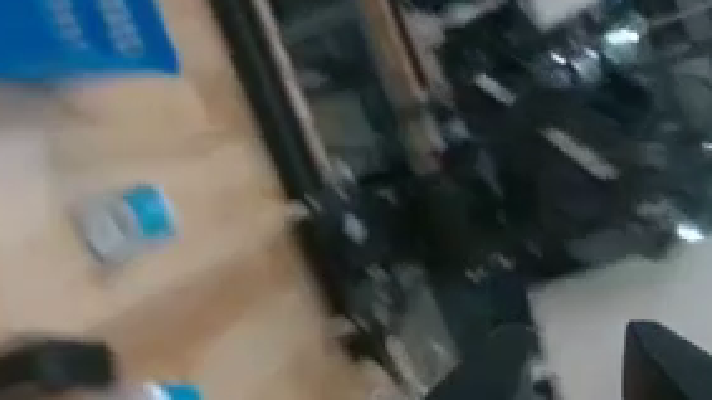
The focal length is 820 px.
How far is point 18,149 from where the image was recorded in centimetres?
38.8

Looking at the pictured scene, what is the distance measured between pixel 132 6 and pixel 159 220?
0.10 m

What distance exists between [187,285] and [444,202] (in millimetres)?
280

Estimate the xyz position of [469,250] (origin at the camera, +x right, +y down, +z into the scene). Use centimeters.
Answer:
(9.8, 4.3, 69.0)

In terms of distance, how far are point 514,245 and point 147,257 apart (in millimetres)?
322

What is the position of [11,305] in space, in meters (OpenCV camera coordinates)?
(-0.129, 0.041, 0.341)

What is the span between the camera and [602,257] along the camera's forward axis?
586 millimetres

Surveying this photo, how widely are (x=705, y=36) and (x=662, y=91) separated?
3.50m

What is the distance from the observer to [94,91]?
0.47 meters

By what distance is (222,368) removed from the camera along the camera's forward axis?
48.1 cm

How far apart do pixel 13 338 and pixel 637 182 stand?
0.38m

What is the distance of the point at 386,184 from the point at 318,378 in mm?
219

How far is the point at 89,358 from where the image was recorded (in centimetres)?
26.4

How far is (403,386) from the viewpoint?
2.085 ft

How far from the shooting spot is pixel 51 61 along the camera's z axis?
0.35 m

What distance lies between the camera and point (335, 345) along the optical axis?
0.68 metres

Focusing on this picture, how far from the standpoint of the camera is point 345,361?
26.98 inches

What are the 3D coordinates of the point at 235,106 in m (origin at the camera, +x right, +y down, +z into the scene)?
(-0.092, -0.074, 0.684)
